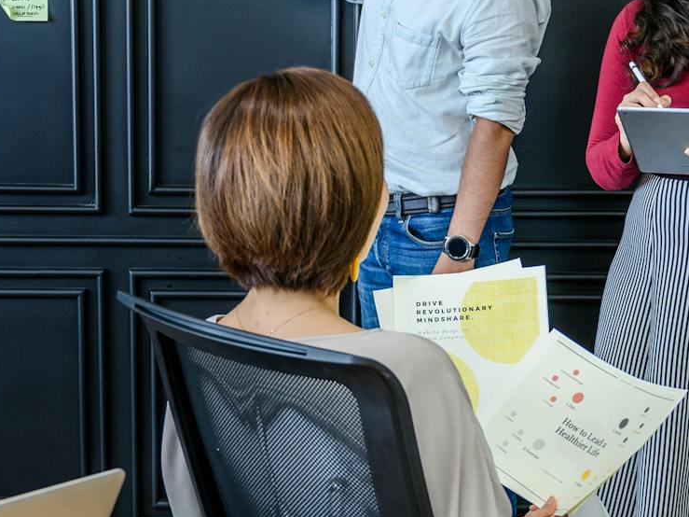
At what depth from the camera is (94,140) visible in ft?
10.6

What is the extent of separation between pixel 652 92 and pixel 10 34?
1623mm

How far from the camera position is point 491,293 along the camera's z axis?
190 cm

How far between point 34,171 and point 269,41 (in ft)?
2.25

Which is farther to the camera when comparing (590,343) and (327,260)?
(590,343)

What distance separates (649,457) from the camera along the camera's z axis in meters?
2.59

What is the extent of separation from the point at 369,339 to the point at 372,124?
28cm

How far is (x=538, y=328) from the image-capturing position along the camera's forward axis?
192 centimetres

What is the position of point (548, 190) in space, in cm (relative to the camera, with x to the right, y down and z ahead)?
(52, -17, 324)

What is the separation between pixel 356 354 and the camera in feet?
4.11

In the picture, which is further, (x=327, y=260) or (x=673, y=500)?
(x=673, y=500)

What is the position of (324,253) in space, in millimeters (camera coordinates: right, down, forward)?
(-22, -6, 1416)

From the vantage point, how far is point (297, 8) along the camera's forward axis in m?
3.21

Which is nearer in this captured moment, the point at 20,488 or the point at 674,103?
the point at 674,103

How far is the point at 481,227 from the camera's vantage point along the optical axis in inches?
111

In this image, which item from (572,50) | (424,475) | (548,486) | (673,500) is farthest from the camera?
(572,50)

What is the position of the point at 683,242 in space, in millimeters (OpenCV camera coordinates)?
(665, -32, 2509)

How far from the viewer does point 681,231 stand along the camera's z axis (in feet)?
8.25

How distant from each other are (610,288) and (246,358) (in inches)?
61.4

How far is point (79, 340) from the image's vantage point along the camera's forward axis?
3281 mm

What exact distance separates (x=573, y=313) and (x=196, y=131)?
3.53 ft

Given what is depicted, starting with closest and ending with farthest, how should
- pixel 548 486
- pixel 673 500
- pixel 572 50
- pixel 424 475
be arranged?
1. pixel 424 475
2. pixel 548 486
3. pixel 673 500
4. pixel 572 50

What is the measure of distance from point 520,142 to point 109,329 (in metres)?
1.16
